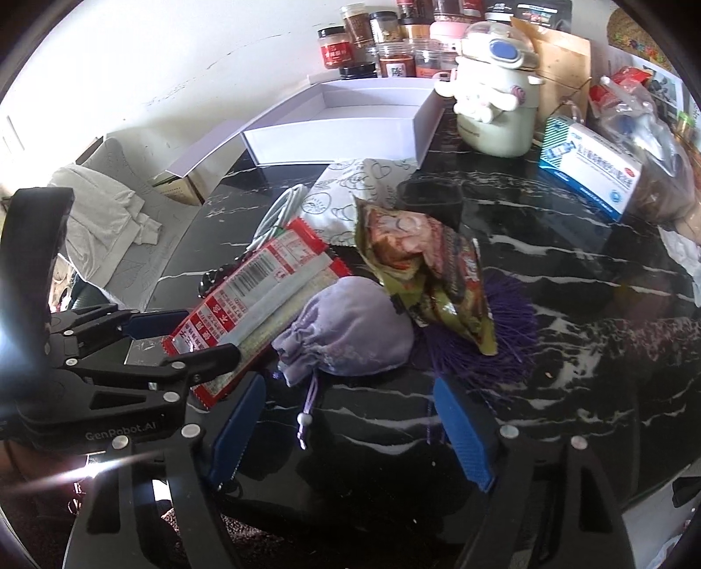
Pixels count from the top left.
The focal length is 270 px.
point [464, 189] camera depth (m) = 0.229
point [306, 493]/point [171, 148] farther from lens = point [171, 148]
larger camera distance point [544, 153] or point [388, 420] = point [544, 153]
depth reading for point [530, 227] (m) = 0.191
